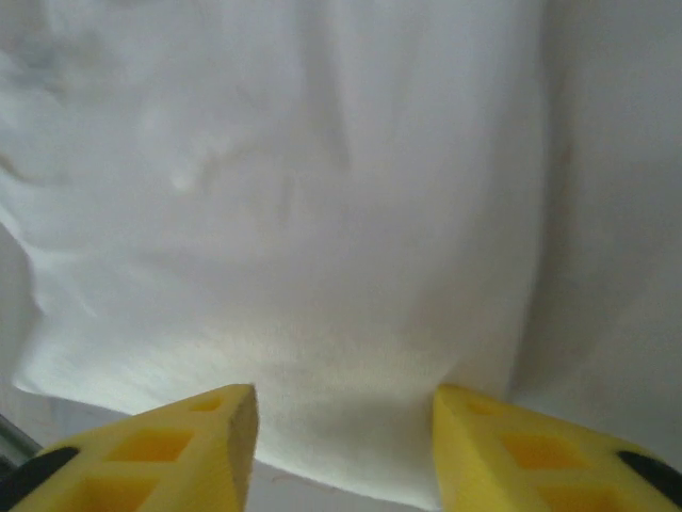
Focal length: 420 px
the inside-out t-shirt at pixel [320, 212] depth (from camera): 0.099 m.
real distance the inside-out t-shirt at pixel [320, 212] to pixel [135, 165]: 0.067 m.
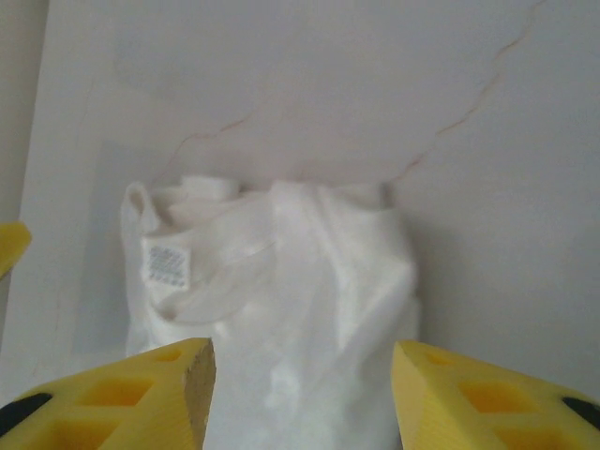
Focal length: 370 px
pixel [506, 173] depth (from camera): 0.145 m.
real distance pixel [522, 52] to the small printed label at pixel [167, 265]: 0.199 m.
